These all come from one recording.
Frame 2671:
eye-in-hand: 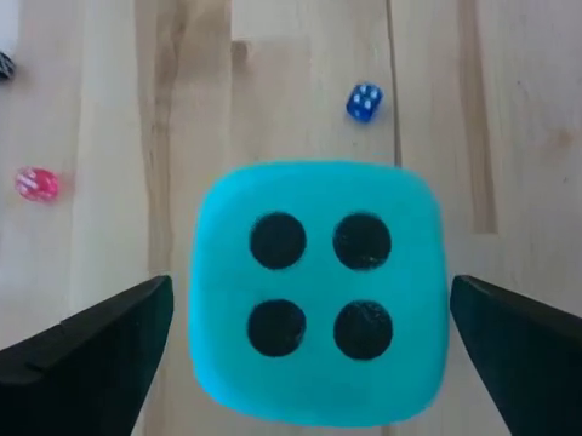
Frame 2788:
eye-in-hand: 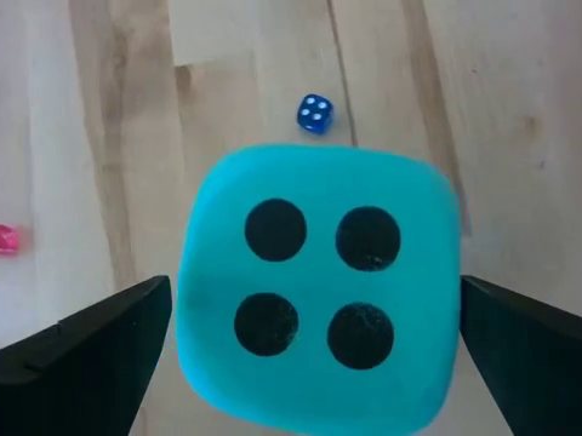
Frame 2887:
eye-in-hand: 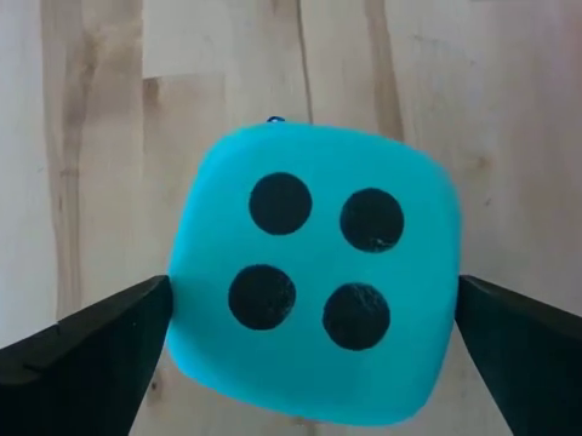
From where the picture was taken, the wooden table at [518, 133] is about 191 mm away.
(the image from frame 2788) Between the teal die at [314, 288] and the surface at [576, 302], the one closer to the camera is the teal die at [314, 288].
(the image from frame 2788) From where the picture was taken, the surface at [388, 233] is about 97 mm away.
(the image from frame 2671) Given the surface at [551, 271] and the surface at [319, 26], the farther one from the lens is the surface at [319, 26].
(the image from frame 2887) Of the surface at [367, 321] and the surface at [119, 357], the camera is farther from the surface at [367, 321].
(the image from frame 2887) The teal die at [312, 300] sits 100 mm from the camera.
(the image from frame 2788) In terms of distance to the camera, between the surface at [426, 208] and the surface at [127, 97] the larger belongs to the surface at [127, 97].
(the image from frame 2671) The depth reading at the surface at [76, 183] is 211 mm.
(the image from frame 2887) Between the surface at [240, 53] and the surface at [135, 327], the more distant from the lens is the surface at [240, 53].
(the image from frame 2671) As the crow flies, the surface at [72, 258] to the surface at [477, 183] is 212 mm.
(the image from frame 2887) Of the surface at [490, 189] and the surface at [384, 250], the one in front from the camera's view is the surface at [384, 250].
